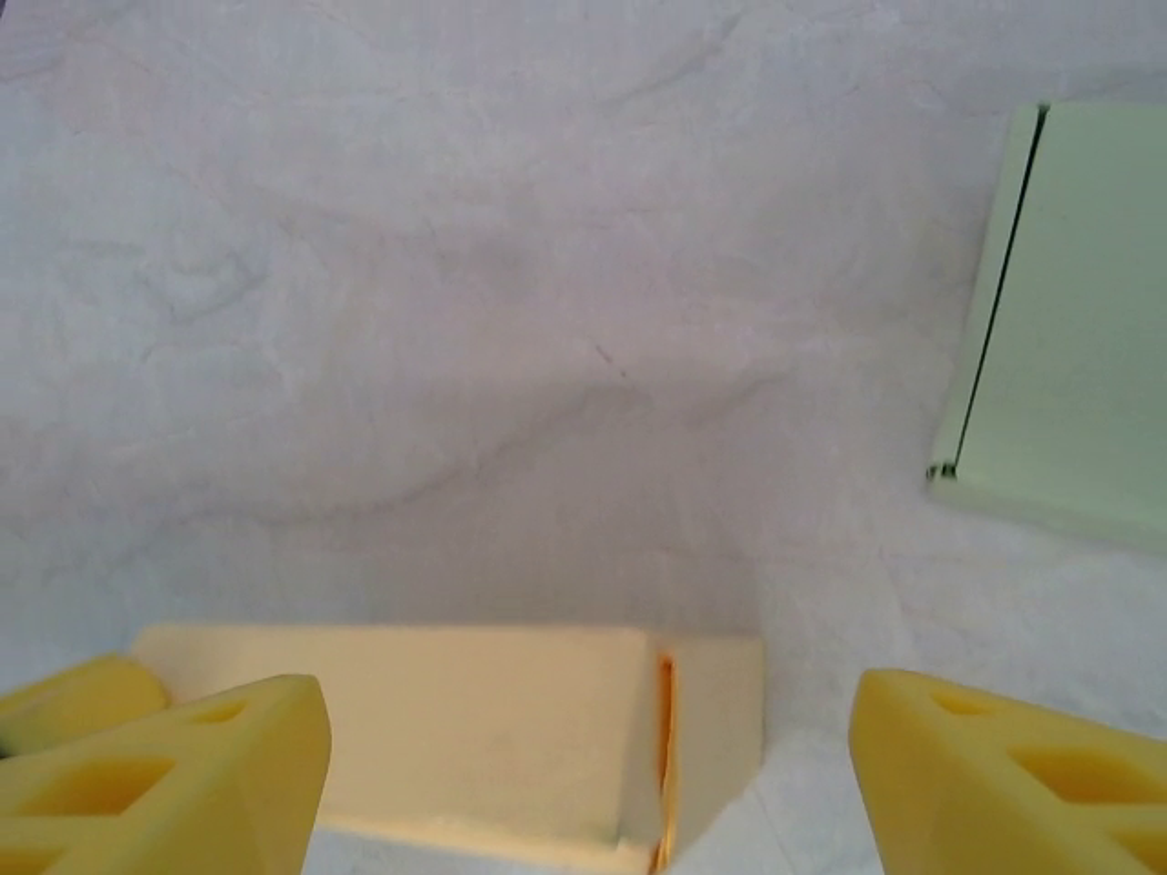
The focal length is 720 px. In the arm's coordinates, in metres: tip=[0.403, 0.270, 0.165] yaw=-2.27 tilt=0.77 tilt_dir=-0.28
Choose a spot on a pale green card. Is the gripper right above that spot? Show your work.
Pale green card: pixel (1076, 310)
Going straight down, the gripper lands at: (699, 670)
Gap right in the picture ≈ 0.089 m
Gap up in the picture ≈ 0.082 m
Picture right, in the arm's axes = (cos(yaw), sin(yaw)) = (cos(-2.27), sin(-2.27)) = (-0.644, -0.765)
Picture up, in the arm's axes = (-sin(yaw), cos(yaw)) = (0.765, -0.644)
Move = gap right · picture right + gap up · picture up = 0.089 · (-0.644, -0.765) + 0.082 · (0.765, -0.644) = (0.005, -0.121) m
New position = tip + move = (0.403, 0.270) + (0.005, -0.121) = (0.408, 0.149) m
Distance to move = √(0.005² + (-0.121)²) = 0.121 m
Lined up (within 0.02 m)? 0.121 ≥ 0.02, so no
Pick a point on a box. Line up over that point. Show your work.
Box: pixel (456, 730)
Going straight down, the gripper lands at: (699, 670)
Gap right in the picture ≈ -0.046 m
Gap up in the picture ≈ -0.012 m
Picture right, in the arm's axes = (cos(yaw), sin(yaw)) = (cos(-2.27), sin(-2.27)) = (-0.644, -0.765)
Picture up, in the arm's axes = (-sin(yaw), cos(yaw)) = (0.765, -0.644)
Move = gap right · picture right + gap up · picture up = -0.046 · (-0.644, -0.765) + (-0.012) · (0.765, -0.644) = (0.020, 0.043) m
New position = tip + move = (0.403, 0.270) + (0.020, 0.043) = (0.423, 0.313) m
Distance to move = √(0.020² + 0.043²) = 0.047 m
Lined up before the move (within 0.02 m)? 0.047 ≥ 0.02, so no
